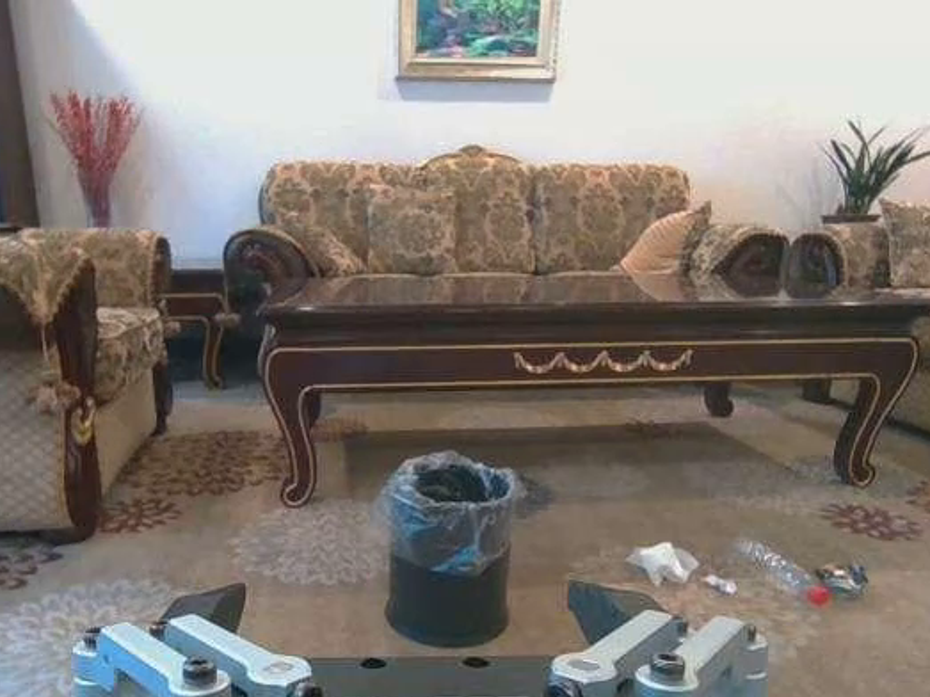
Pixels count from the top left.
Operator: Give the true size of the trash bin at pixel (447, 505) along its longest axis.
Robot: approx. 0.35m
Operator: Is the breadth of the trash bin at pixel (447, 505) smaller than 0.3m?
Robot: yes
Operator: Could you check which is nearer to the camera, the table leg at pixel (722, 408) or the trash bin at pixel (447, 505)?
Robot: the trash bin
